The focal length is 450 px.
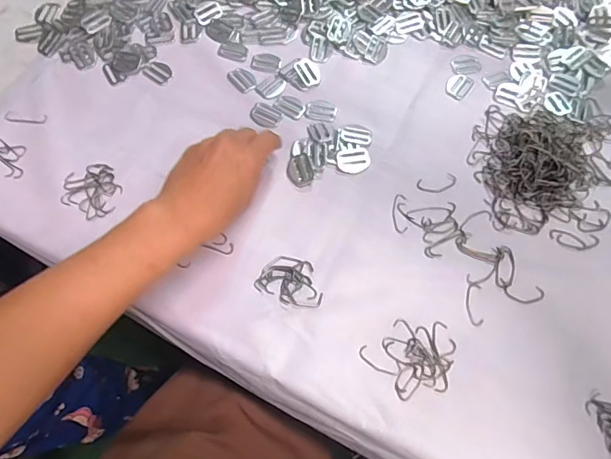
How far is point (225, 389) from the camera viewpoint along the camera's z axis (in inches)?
17.01

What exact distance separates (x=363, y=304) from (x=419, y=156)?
16.5cm

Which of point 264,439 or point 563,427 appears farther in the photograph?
point 264,439

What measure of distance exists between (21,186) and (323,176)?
0.29 m

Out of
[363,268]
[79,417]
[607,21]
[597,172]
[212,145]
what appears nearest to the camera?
[212,145]

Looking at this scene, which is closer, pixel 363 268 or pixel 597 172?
pixel 363 268

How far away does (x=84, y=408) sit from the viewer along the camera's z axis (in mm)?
706

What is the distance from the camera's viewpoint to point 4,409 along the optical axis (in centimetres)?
26.0

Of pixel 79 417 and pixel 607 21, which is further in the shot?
pixel 79 417

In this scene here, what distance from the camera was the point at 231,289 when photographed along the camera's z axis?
0.39 meters

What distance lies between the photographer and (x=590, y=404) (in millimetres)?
361

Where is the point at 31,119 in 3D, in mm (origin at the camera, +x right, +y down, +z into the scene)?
(-278, -112, 452)

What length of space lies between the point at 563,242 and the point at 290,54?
1.115 ft

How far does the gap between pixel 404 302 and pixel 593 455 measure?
0.598 ft

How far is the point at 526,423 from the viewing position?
0.36 metres

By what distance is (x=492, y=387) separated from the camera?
366 millimetres

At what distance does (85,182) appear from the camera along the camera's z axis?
0.43 m

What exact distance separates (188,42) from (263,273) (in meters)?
0.29

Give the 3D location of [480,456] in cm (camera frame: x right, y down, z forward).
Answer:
(13.7, 17.7, 34.8)

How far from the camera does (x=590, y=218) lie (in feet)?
1.40

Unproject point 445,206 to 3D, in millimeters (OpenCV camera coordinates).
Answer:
(135, -22, 429)

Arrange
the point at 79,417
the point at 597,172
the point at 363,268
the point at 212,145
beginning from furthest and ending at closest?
the point at 79,417 > the point at 597,172 > the point at 363,268 > the point at 212,145

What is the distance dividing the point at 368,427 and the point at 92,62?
46.0 cm
